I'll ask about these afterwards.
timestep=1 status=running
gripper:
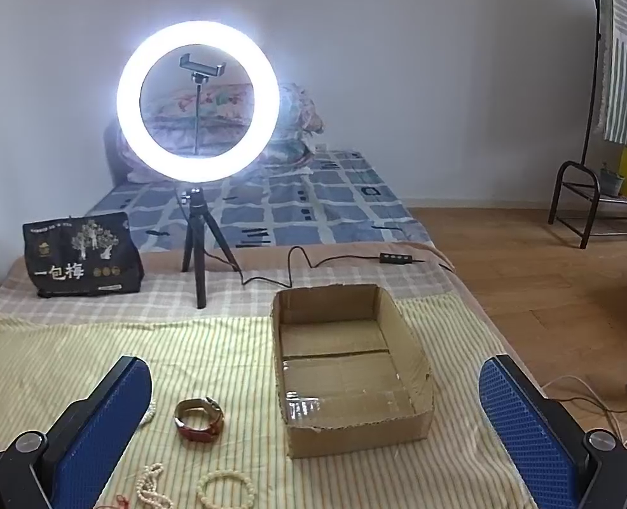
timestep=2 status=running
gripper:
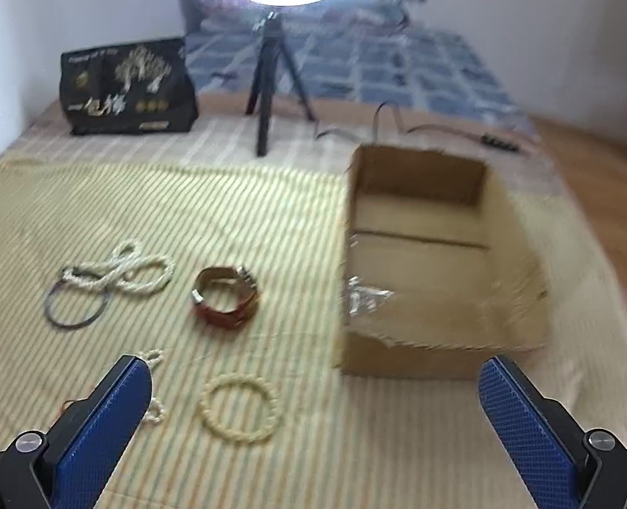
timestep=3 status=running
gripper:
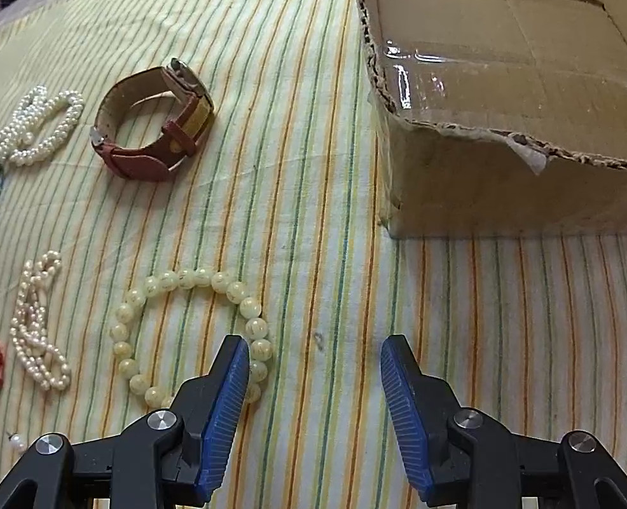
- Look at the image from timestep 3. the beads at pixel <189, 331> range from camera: 136 millimetres
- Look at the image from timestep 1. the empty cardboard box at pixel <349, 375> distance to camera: 505 millimetres
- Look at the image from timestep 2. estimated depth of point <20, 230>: 390 millimetres
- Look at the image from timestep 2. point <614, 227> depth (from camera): 1021 millimetres
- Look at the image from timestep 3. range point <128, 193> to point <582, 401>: 200 millimetres
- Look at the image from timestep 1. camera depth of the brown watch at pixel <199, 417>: 441 millimetres
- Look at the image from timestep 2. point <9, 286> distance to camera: 331 millimetres
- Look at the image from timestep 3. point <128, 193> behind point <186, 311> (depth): 22 millimetres
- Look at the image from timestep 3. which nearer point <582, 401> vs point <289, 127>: point <582, 401>
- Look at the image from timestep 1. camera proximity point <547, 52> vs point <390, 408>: point <390, 408>
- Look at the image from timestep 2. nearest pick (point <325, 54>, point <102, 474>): point <102, 474>
